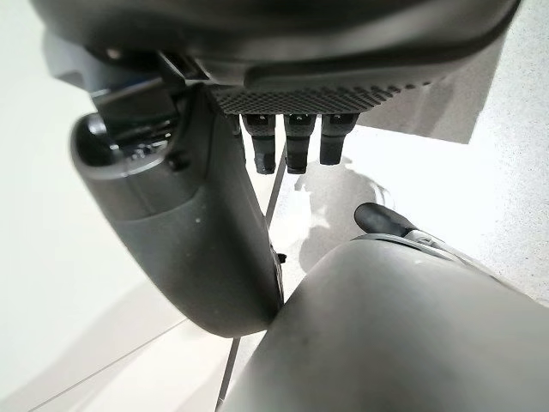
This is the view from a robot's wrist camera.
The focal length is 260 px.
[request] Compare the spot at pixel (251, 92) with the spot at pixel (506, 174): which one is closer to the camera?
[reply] spot at pixel (251, 92)
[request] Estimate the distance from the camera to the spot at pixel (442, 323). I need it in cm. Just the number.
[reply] 8.0
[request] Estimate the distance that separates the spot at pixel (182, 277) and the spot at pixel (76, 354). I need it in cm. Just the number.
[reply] 29.3
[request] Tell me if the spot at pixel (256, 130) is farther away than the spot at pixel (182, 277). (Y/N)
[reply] Y.
